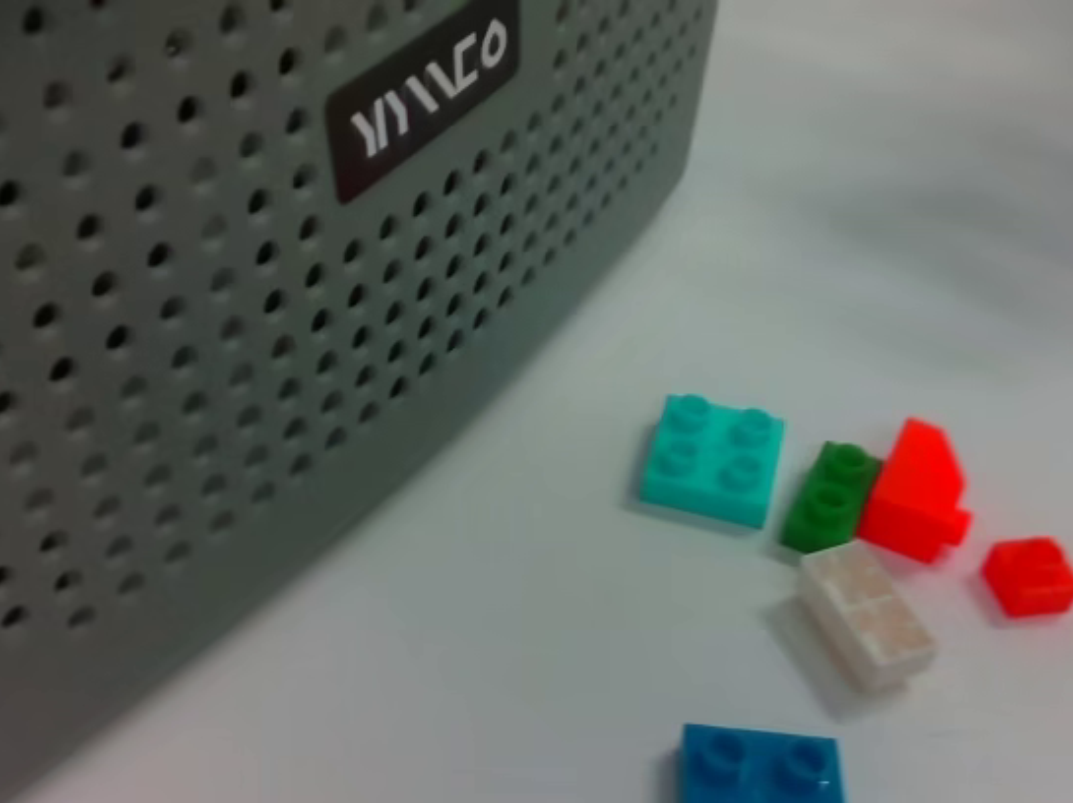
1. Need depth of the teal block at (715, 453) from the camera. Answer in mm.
Approximately 299 millimetres
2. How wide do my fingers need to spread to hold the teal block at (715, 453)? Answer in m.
Approximately 0.031 metres
